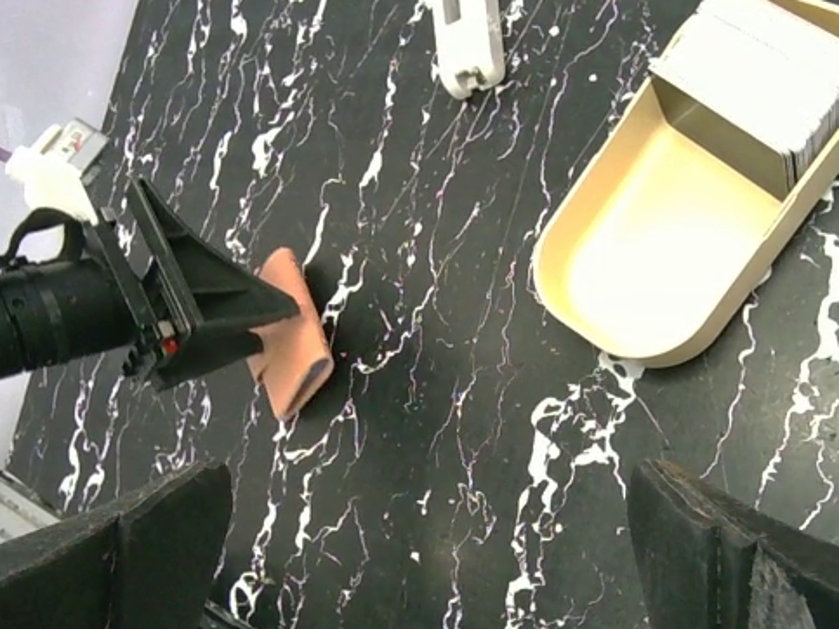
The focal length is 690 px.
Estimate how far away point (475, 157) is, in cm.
45.2
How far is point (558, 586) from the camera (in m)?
0.380
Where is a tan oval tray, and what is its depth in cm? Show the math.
Pixel: (662, 238)
Edges: (627, 109), (794, 231)
Size in pixels = √((794 - 627)² + (231 - 109)²) = 207 px
Real size ≈ 10.6 cm
Distance from the camera = focal length · real size / size in pixels = 690 · 10.6 / 207 = 35.3 cm
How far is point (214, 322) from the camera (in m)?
0.398
